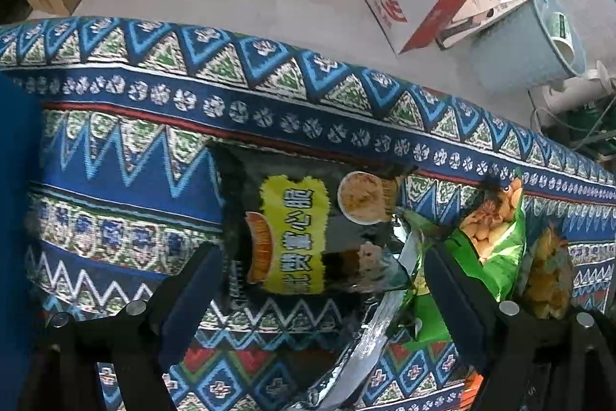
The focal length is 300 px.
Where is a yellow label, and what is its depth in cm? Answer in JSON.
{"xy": [294, 232], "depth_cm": 12.4}
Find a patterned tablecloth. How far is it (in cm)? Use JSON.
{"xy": [139, 140], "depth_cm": 13.4}
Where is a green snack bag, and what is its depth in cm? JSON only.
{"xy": [492, 241], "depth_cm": 15.5}
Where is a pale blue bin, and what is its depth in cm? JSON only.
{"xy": [526, 43], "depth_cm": 51.8}
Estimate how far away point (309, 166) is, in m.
0.135
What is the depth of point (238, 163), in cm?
13.5
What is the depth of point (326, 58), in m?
0.167
